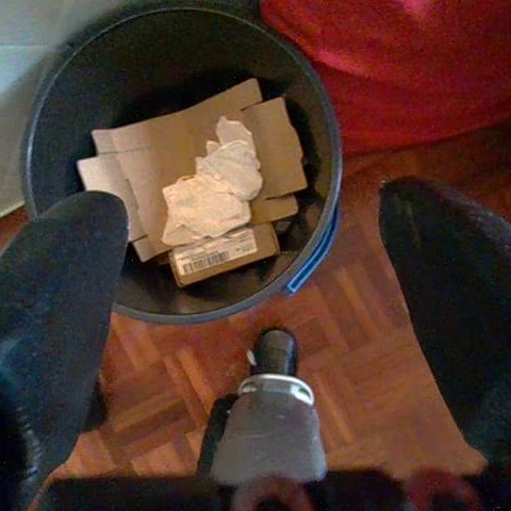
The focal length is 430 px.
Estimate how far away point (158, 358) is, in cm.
66.5
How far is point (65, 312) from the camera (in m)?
0.064
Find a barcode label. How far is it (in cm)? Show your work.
Position in the image: (205, 254)
Opposite edges: (176, 263), (253, 239)
Apparent size = √((253 - 176)² + (263 - 239)²) = 81 px
Real size ≈ 9.3 cm
Distance from the camera = focal length · real size / apparent size = 430 · 9.3 / 81 = 49.4 cm
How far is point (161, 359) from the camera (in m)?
0.665
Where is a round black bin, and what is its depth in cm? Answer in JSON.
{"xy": [147, 63], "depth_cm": 43.3}
